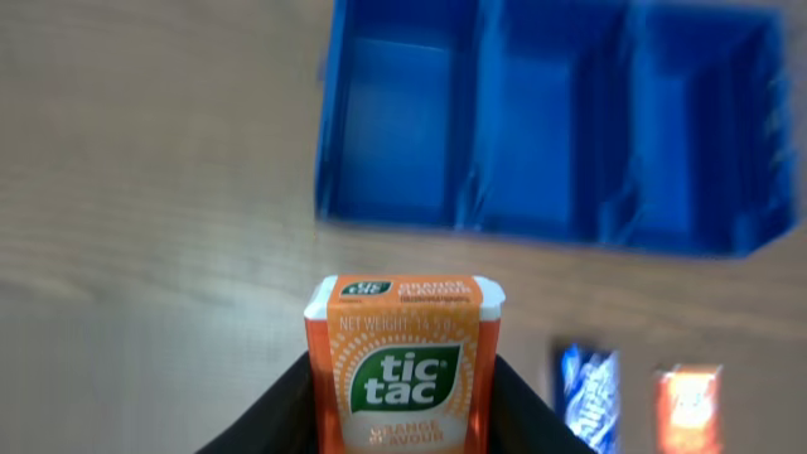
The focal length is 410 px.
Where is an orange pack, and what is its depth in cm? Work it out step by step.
Pixel: (401, 329)
Edge pixels: (312, 365), (493, 365)
Apparent size = 493 − 312 = 181 px
True size ≈ 3.3 cm
Distance = focal length × true size ÷ apparent size = 410 × 3.3 ÷ 181 = 7.5 cm
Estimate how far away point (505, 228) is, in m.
0.291
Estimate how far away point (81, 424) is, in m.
0.266
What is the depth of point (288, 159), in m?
0.308
